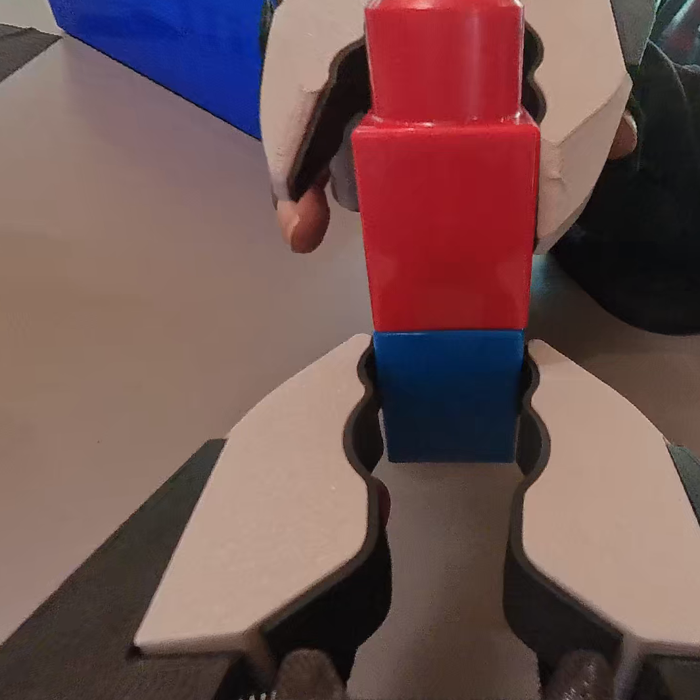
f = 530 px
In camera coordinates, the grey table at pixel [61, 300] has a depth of 11.0 in.
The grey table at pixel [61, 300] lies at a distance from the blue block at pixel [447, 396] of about 8.9 in.
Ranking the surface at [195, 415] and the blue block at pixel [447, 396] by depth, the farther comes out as the surface at [195, 415].
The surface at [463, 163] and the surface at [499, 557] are 6.2 in apart.
